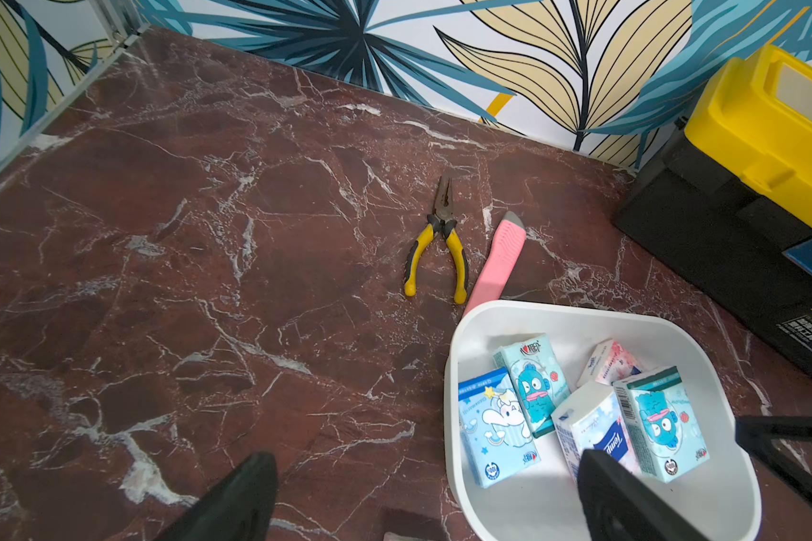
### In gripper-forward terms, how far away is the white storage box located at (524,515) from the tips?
About 0.086 m

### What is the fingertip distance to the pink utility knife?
About 0.299 m

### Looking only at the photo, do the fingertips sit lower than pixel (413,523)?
No

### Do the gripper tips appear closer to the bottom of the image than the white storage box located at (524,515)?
No

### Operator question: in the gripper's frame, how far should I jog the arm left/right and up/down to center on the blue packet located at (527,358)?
0.090 m right / 0.097 m down

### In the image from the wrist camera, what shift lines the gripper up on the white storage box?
0.077 m right / 0.180 m down

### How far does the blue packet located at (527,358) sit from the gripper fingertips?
About 0.210 m

